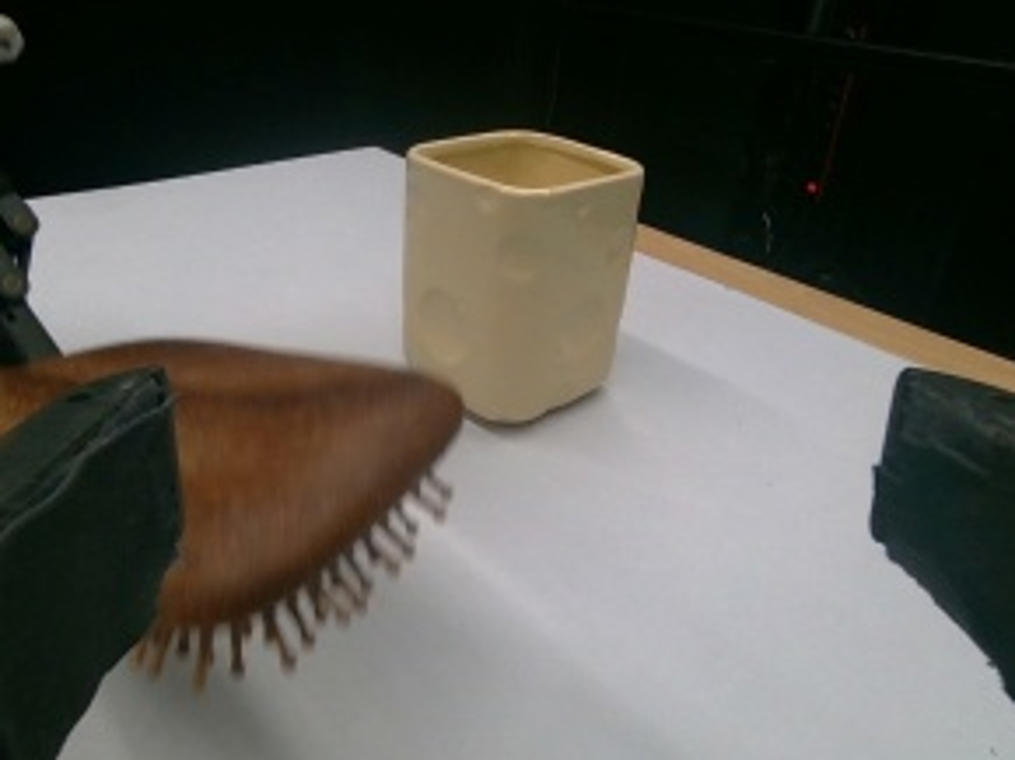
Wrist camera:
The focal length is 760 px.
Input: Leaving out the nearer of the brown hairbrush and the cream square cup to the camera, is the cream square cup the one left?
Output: Yes
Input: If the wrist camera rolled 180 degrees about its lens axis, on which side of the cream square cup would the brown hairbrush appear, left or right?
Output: Right
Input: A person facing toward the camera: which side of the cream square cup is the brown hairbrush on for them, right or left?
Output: Right
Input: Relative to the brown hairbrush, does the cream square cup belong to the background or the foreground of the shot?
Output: The background
